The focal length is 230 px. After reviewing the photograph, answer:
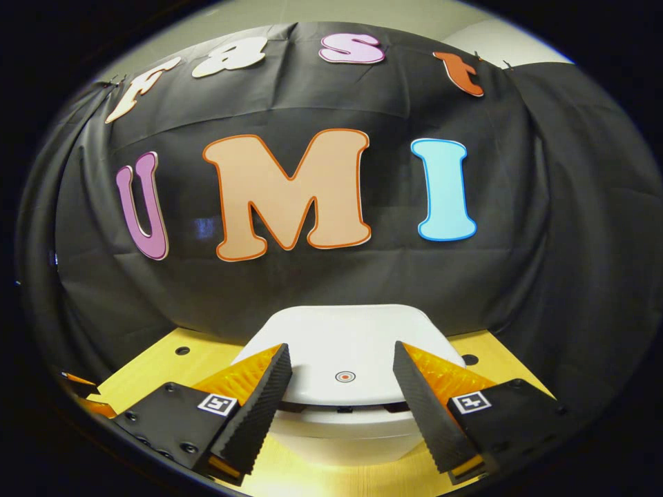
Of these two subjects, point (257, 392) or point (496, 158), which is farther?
point (496, 158)

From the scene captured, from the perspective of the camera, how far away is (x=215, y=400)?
0.06m

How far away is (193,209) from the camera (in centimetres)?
41.8

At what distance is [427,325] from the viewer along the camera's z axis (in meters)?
0.23

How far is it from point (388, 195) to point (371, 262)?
0.585ft

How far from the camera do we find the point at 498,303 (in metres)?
0.51

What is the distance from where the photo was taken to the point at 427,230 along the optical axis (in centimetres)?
48.3

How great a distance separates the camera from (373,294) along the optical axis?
520 millimetres

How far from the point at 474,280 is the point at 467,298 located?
2.40 inches

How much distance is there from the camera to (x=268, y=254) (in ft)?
1.53

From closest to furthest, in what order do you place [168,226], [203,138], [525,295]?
1. [203,138]
2. [168,226]
3. [525,295]

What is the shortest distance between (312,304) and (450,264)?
361 mm

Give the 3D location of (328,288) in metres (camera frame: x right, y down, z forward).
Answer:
(-0.008, 0.106, 0.514)

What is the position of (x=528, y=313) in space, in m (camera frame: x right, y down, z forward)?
(0.675, 0.250, 0.500)

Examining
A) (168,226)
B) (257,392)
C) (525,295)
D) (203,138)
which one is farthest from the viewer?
(525,295)

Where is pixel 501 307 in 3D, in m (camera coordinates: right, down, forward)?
(0.526, 0.205, 0.515)

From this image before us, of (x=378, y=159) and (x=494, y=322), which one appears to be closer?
(x=378, y=159)

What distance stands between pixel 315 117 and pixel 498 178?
1.614ft

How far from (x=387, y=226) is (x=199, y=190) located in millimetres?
428

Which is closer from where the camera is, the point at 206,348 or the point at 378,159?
the point at 378,159

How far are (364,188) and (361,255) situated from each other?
6.69 inches

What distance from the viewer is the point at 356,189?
452 millimetres

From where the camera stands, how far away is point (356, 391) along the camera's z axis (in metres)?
0.13
